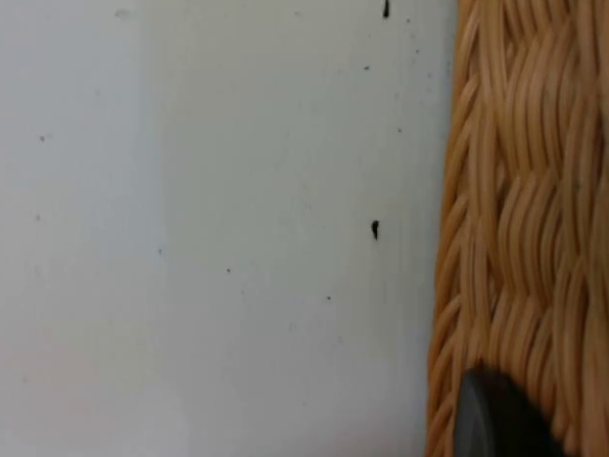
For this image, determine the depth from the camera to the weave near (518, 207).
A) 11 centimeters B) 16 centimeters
A)

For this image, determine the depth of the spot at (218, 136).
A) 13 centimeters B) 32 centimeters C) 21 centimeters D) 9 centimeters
A)

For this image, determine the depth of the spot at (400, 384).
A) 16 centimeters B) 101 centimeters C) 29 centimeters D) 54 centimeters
A)

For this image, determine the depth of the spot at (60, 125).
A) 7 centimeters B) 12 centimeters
B)

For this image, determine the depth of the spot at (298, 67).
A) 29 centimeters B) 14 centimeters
B)

